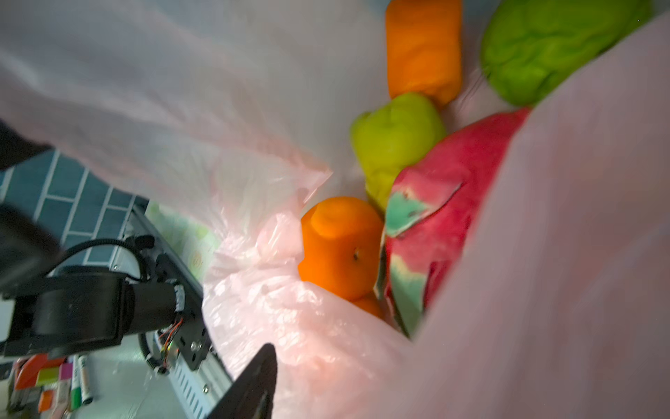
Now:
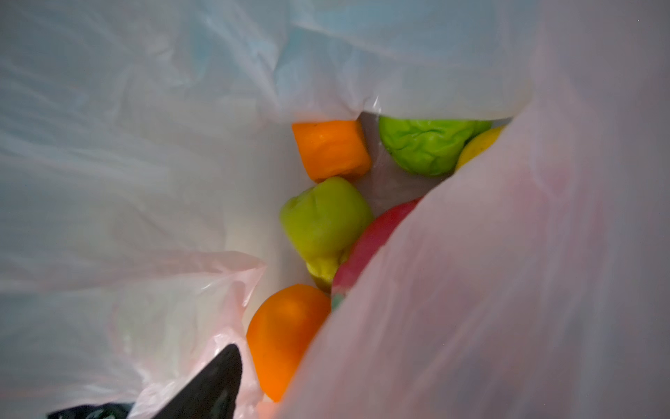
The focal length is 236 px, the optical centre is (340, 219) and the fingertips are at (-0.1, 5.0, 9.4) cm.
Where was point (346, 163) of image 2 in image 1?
[435, 78]
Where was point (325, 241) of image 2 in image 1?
[394, 151]
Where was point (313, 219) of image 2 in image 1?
[387, 127]
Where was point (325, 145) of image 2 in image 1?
[418, 47]
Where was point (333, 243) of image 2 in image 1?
[401, 155]
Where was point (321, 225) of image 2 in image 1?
[394, 133]
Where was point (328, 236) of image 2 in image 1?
[398, 146]
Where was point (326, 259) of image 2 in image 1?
[388, 175]
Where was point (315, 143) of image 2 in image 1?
[407, 44]
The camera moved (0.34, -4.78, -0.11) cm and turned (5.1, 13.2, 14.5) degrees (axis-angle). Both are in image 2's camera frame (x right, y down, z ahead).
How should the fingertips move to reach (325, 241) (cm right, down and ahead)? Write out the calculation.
Same point in image 1: (394, 151)
Lens distortion: small
Corrected for the turn = (394, 151) rotated by (-5.1, -13.2, -14.5) degrees = (323, 170)
Disparity in y = 170 - 241 = -71 px
Pixels from centre = 170 - 219 = -49 px
Depth = (focal length * move down - pixels from centre * move ahead) / disparity = (236 * (-4.78) - (-49) * (-0.11)) / (-71) = (-1128.08 - 5.39) / (-71) = -1133.47 / (-71) = 16.0 cm
Right of the camera = (x - centre x) * depth / focal length = (325 - 340) * 16.0 / 236 = -1.0 cm
Down from the camera = (y - centre y) * depth / focal length = (241 - 219) * 16.0 / 236 = 1.5 cm
From the fingertips = (right, down, depth) - fingertips = (-1.0, 1.5, 16.0) - (-0.1, 5.0, 9.4) = (-0.9, -3.5, 6.6) cm
Would closing now pinch that exact spot? no
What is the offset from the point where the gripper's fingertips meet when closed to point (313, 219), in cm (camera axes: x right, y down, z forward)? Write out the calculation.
Same point in image 1: (387, 127)
Lens distortion: small
Corrected for the turn = (387, 127) rotated by (-5.1, -13.2, -14.5) degrees = (311, 149)
Disparity in y = 149 - 219 = -70 px
Pixels from centre = 149 - 219 = -70 px
Depth = (focal length * move down - pixels from centre * move ahead) / disparity = (236 * (-4.78) - (-70) * (-0.11)) / (-70) = (-1128.08 - 7.7) / (-70) = -1135.78 / (-70) = 16.2 cm
Right of the camera = (x - centre x) * depth / focal length = (313 - 340) * 16.2 / 236 = -1.9 cm
Down from the camera = (y - centre y) * depth / focal length = (219 - 219) * 16.2 / 236 = 0.0 cm
From the fingertips = (right, down, depth) - fingertips = (-1.9, 0.0, 16.2) - (-0.1, 5.0, 9.4) = (-1.8, -5.0, 6.8) cm
Would closing now pinch that exact spot? no
